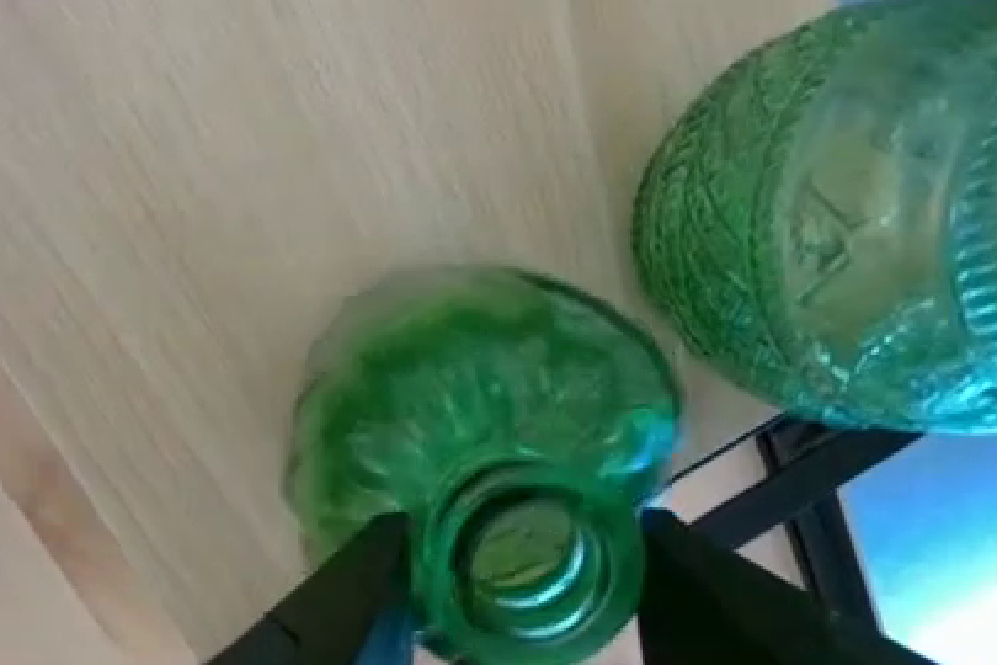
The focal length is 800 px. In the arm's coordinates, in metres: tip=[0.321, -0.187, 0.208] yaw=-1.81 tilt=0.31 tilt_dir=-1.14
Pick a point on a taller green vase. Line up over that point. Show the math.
Taller green vase: pixel (929, 215)
Spot straight below the gripper: (511, 559)
Offset right in the image ≈ 0.056 m
Offset up in the image ≈ 0.046 m
Image right, in the arm's axes = (cos(yaw), sin(yaw)) = (cos(-1.81), sin(-1.81)) = (-0.237, -0.972)
Image up, in the arm's axes = (-sin(yaw), cos(yaw)) = (0.972, -0.237)
Move = offset right × image right + offset up × image up = 0.056 × (-0.237, -0.972) + 0.046 × (0.972, -0.237) = (0.031, -0.065) m
Goal = tip + move = (0.321, -0.187) + (0.031, -0.065) = (0.352, -0.252) m
Length of the move = √(0.031² + (-0.065)²) = 0.072 m
Already lined up (within 0.02 m)? 0.072 ≥ 0.02, so no
